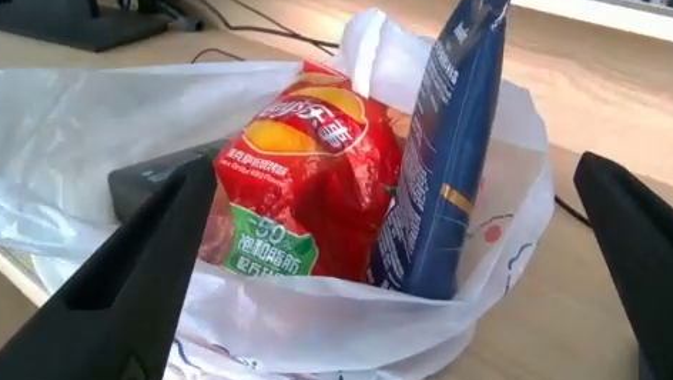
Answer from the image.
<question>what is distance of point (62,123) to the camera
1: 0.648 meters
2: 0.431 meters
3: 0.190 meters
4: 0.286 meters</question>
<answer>4</answer>
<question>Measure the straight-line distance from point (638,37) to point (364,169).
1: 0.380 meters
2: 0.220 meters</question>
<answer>1</answer>
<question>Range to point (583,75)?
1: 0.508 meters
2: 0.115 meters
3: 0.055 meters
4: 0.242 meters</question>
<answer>1</answer>
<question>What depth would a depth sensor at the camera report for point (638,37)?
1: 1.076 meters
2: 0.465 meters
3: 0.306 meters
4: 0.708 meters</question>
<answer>2</answer>
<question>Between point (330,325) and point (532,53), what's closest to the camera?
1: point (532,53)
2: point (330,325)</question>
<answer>2</answer>
